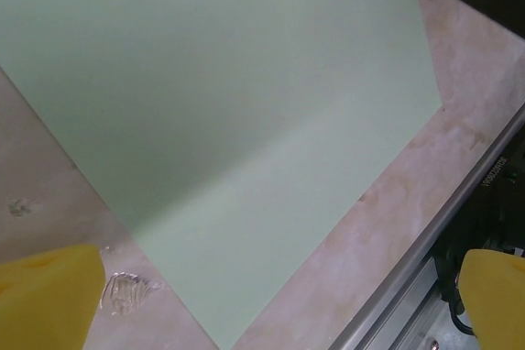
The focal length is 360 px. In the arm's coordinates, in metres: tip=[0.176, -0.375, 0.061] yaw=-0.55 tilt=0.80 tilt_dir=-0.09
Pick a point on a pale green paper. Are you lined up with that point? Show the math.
Pale green paper: at (226, 63)
Where the gripper would land if lowered vertically: (191, 216)
Offset right in the picture ~ 0.015 m
Offset up in the picture ~ 0.054 m
Picture right, in the arm's axes = (cos(yaw), sin(yaw)) = (cos(-0.55), sin(-0.55)) = (0.853, -0.523)
Picture up, in the arm's axes = (-sin(yaw), cos(yaw)) = (0.523, 0.853)
Move = offset right * picture right + offset up * picture up = 0.015 * (0.853, -0.523) + 0.054 * (0.523, 0.853) = (0.041, 0.038) m
Target = tip + move = (0.176, -0.375) + (0.041, 0.038) = (0.217, -0.337) m
Length of the move = sqrt(0.041**2 + 0.038**2) = 0.056 m
Lined up (within 0.02 m)? 0.056 >= 0.02, so no
